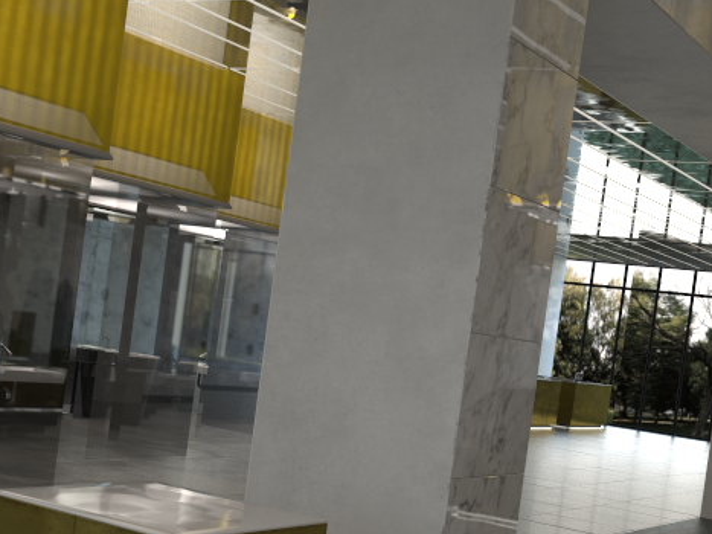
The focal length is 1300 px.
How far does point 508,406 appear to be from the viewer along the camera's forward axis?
970cm

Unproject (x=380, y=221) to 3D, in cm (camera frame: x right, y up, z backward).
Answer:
(16, 31, -937)

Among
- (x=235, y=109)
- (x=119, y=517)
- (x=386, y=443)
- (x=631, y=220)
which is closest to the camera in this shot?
(x=119, y=517)

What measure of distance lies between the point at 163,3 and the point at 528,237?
7.73 metres

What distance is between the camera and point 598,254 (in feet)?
151

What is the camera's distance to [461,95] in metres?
9.18

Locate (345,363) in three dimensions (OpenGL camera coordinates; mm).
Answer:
(-91, -699, -9388)

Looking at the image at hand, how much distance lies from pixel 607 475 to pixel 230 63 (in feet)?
41.9

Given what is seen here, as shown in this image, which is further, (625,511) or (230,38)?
(625,511)

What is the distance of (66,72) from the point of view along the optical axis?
1421 centimetres

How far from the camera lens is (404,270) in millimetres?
9244

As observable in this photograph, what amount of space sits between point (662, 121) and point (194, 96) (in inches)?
254

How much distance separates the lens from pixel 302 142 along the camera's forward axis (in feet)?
32.0

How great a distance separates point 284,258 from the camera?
971 cm

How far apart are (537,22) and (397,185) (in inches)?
58.6

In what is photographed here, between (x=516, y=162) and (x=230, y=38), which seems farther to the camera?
(x=230, y=38)

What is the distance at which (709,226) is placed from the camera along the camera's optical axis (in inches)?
1316

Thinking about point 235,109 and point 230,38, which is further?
point 235,109

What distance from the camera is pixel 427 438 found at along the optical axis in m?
9.03

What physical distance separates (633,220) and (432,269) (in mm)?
25760

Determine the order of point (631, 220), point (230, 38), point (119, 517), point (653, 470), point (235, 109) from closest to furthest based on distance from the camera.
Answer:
point (119, 517) < point (230, 38) < point (235, 109) < point (653, 470) < point (631, 220)

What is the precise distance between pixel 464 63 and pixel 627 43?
14.7ft

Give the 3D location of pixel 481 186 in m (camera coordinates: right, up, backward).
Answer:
(0.82, 0.53, -9.04)
